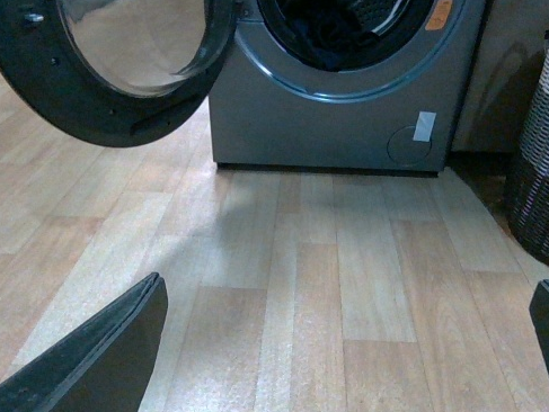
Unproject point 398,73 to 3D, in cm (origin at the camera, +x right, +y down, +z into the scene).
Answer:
(27.9, -29.8, 99.5)

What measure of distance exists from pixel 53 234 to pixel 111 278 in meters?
0.203

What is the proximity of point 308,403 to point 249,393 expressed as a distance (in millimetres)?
88

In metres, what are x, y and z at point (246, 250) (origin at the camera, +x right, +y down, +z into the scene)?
(-0.058, 0.093, 0.946)

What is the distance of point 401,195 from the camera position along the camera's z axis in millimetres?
1125

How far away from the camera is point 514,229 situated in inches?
38.99

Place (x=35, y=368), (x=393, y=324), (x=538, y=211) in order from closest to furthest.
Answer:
(x=35, y=368), (x=393, y=324), (x=538, y=211)

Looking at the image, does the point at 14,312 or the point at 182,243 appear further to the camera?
the point at 182,243

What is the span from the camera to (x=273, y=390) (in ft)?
2.212

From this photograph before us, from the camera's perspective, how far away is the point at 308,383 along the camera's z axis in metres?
0.683

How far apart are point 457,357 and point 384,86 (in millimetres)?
603

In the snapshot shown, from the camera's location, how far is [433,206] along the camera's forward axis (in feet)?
3.565

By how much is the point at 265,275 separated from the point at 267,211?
0.699 ft

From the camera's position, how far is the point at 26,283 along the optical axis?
0.856 meters

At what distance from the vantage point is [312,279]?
877mm

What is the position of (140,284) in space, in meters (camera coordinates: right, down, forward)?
(-0.028, 0.016, 0.096)

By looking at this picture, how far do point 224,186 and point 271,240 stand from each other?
0.782ft

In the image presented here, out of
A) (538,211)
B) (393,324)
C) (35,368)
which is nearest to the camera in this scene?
(35,368)

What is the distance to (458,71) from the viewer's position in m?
0.985

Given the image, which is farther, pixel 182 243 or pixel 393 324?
pixel 182 243

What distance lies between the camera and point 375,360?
71.7cm

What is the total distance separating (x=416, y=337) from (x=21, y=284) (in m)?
0.721

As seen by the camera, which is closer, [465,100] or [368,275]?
[368,275]
